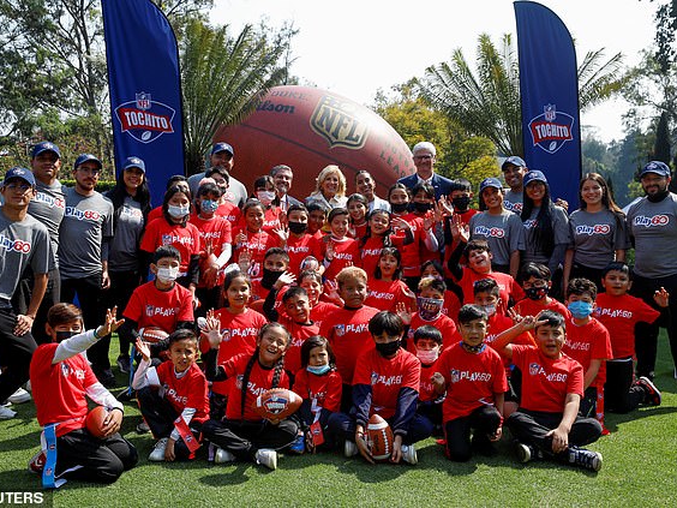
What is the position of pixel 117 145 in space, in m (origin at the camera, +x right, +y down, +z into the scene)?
(-3.16, -1.54, 8.73)

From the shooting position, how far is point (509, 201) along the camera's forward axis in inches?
289

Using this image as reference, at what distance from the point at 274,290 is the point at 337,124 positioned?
6286 mm

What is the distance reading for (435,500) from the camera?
401 centimetres

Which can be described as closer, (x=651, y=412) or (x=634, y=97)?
(x=651, y=412)

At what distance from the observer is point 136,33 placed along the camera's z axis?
29.5ft

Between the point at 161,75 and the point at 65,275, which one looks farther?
the point at 161,75

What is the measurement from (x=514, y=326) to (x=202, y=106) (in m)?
13.5

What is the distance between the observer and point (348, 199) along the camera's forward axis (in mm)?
7224

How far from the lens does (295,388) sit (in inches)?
202

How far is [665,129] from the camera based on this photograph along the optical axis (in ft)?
115

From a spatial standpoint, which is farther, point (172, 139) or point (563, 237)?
point (172, 139)

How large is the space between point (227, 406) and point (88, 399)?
2.01m

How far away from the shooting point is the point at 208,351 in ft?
18.3

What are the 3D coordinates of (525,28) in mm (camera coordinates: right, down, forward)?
(2999, -3627, 9868)

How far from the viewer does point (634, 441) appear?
5.17 meters

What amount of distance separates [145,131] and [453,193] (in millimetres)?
4717

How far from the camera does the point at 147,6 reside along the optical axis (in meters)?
9.04

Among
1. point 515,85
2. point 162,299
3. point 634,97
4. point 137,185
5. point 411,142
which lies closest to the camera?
point 162,299

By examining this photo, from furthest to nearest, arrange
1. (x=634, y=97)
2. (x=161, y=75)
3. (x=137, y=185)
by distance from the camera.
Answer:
(x=634, y=97), (x=161, y=75), (x=137, y=185)

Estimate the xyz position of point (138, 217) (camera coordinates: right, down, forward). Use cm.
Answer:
(-222, -40, 678)

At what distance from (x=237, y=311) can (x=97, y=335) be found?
1511 mm

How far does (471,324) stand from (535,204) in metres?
2.43
